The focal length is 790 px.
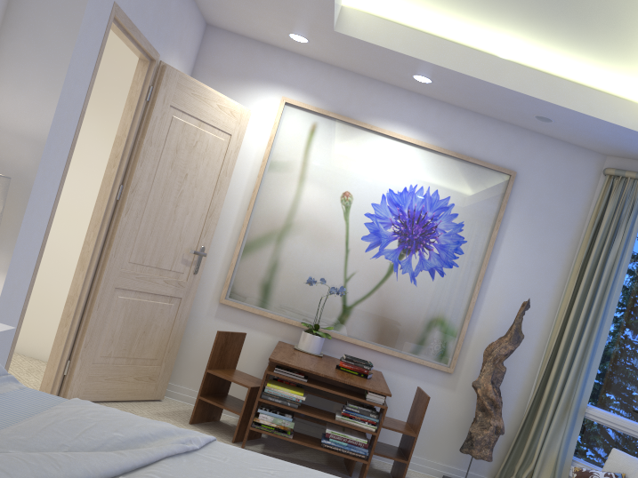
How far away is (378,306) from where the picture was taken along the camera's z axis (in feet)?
17.7

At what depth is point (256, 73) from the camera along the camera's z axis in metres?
5.45

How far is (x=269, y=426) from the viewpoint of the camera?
177 inches

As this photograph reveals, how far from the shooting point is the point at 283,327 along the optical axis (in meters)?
5.41

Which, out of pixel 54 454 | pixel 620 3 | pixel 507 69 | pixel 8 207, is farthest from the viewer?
pixel 507 69

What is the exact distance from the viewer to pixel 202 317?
542cm

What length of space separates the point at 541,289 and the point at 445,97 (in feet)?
4.84

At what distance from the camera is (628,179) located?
5.19 metres

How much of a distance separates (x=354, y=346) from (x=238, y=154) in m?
1.51

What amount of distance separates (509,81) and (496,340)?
1.73 m

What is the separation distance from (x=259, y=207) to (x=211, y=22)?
1253 millimetres

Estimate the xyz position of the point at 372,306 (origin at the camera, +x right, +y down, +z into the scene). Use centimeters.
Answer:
(37, 46, 540)

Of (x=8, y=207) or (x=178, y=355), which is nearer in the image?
(x=8, y=207)

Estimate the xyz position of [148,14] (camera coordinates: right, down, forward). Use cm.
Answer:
(-86, -114, 417)

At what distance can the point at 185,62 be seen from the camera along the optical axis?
17.1 feet

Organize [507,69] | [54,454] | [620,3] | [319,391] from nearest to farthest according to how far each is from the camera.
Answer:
[54,454] < [620,3] < [507,69] < [319,391]

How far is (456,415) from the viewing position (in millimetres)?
5387

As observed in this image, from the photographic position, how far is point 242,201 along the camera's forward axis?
543cm

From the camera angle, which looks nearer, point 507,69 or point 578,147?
point 507,69

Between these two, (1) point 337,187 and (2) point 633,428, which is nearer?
(2) point 633,428

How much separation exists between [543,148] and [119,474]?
408cm

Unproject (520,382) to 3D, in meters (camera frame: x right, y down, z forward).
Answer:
(1.41, 1.00, 5.39)

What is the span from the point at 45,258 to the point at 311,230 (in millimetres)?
1798
